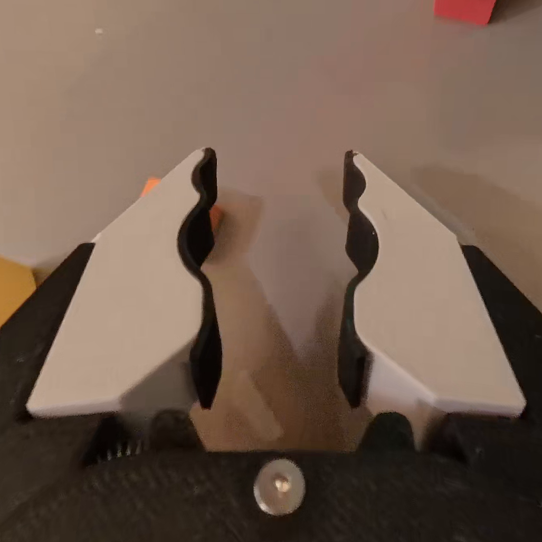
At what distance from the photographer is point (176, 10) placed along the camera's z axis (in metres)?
0.21

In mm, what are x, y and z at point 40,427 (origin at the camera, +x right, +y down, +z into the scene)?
(-32, 20, 66)

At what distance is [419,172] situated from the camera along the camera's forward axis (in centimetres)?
17.1

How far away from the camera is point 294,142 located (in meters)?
0.19

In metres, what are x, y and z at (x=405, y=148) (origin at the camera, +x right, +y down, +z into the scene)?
(0.059, -0.055, 0.174)

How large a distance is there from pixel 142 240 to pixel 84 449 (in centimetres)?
4.5

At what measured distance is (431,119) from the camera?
0.17 m

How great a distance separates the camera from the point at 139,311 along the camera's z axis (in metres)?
0.08

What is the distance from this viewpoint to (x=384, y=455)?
0.193 ft

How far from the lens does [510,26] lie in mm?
169

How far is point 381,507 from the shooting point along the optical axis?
54 millimetres

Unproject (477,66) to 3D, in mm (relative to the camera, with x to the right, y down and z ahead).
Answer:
(92, -92, 171)

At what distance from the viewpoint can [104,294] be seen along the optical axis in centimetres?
8.4
